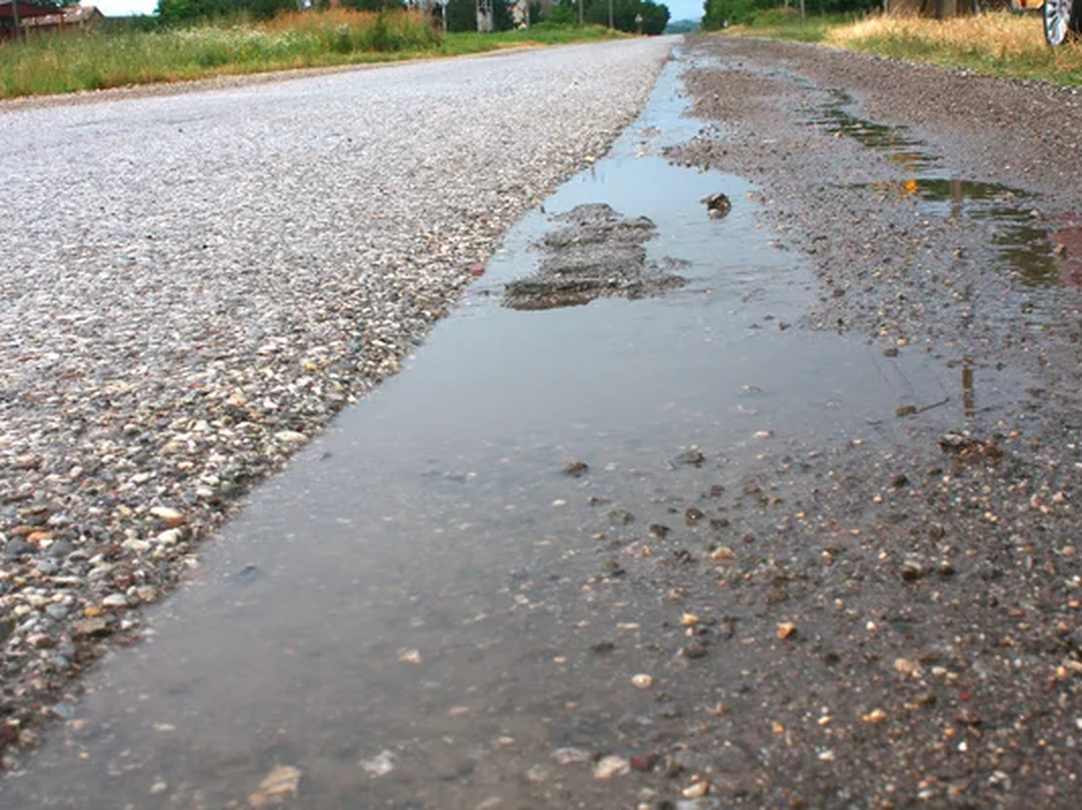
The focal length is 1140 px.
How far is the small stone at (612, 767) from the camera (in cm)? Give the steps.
Edges: (593, 771), (629, 761)
Physical size ~ 5.8 cm
Size in pixels = sqrt((629 - 593)**2 + (771 - 761)**2) = 37 px
Distance = focal length * physical size / size in pixels = 1140 * 5.8 / 37 = 178.7 cm
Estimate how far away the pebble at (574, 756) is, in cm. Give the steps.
Edges: (551, 757), (592, 753)
Physical size ~ 6.5 cm
Size in pixels = sqrt((592 - 551)**2 + (757 - 753)**2) = 41 px
Distance = focal length * physical size / size in pixels = 1140 * 6.5 / 41 = 180.7 cm
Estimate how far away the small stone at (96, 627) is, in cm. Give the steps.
Edges: (74, 628), (112, 625)
Physical size ~ 7.6 cm
Size in pixels = sqrt((112 - 74)**2 + (628 - 625)**2) = 38 px
Distance = focal length * physical size / size in pixels = 1140 * 7.6 / 38 = 228.0 cm
